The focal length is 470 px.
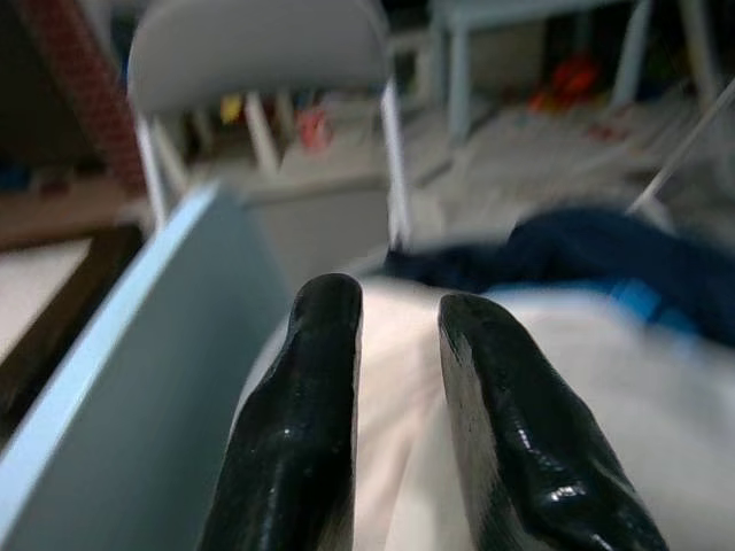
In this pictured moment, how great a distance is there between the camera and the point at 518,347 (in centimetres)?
7.0

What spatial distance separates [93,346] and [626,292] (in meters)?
0.29

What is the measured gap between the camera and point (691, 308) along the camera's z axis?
0.694 feet

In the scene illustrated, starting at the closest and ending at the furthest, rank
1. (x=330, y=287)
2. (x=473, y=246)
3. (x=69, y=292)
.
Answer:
1. (x=330, y=287)
2. (x=473, y=246)
3. (x=69, y=292)

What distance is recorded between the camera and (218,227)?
1.284 feet

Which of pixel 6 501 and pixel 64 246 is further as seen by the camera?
pixel 64 246

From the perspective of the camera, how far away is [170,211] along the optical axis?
31.14 inches

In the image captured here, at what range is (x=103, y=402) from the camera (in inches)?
9.82

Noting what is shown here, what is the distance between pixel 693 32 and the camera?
3.441ft

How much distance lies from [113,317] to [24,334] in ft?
1.58

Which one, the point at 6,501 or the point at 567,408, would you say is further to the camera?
the point at 6,501

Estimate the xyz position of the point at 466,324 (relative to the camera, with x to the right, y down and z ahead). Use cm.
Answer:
(1.6, 0.8, 7.9)

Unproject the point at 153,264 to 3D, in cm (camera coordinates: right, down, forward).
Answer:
(-15.0, -0.7, 31.8)

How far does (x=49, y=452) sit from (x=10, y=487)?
0.71 inches

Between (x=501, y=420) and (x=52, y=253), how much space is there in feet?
3.07

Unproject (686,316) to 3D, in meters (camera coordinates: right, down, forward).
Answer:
(0.144, 0.019, 0.210)

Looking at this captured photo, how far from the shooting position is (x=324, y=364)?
65 mm

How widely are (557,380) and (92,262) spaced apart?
2.770ft

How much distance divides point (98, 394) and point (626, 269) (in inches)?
11.26

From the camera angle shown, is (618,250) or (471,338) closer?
(471,338)

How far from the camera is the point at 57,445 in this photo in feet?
0.72

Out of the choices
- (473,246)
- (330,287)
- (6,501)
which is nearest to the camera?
(330,287)

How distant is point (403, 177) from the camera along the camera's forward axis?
30.20 inches
